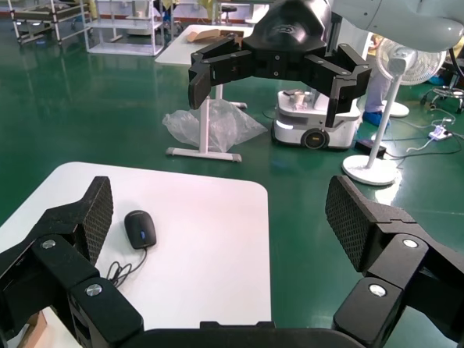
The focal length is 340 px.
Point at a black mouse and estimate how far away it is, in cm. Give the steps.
Pixel: (140, 228)
Edge pixels: (127, 233), (154, 226)
Span in pixels = sqrt((154 - 127)^2 + (233 - 226)^2) = 28 px
Actual span: about 5.2 cm
Depth = focal length * actual span / span in pixels = 340 * 5.2 / 28 = 63.1 cm
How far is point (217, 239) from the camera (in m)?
0.68
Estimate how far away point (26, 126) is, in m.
2.15
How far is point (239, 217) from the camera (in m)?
0.73
